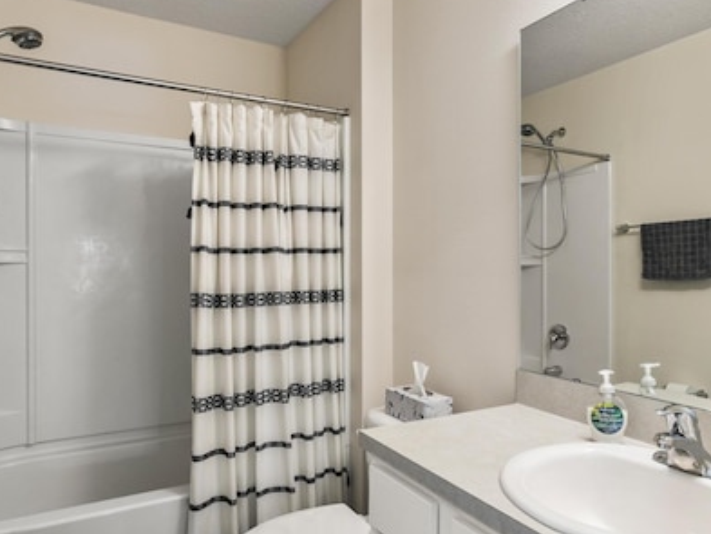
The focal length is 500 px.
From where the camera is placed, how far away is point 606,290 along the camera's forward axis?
131 centimetres

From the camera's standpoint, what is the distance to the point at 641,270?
4.04 feet

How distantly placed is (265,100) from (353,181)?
0.48 m

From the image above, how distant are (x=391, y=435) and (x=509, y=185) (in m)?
0.87

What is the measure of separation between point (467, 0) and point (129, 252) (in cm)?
191

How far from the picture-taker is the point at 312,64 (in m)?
2.53

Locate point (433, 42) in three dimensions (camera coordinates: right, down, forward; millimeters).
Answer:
(299, -859, 1900)

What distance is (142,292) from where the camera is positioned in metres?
2.52

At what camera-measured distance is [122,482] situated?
2.41 meters

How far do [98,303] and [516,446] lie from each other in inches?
82.6

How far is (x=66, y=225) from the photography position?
238 centimetres

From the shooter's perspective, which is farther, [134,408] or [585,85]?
[134,408]

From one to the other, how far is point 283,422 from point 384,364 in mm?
488

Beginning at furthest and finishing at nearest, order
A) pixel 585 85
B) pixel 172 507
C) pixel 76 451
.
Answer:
pixel 76 451
pixel 172 507
pixel 585 85

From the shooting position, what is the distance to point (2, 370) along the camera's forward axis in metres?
2.23

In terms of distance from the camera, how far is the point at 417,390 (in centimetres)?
186

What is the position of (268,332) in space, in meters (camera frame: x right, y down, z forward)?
(-0.34, 0.25, 1.92)

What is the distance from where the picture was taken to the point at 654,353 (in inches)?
46.7

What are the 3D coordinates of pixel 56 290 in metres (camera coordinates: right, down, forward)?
(-1.40, 0.11, 2.35)

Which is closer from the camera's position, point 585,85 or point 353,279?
point 585,85

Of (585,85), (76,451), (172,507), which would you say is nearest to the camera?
(585,85)

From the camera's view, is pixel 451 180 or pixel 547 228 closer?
pixel 547 228

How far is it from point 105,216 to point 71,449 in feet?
3.66
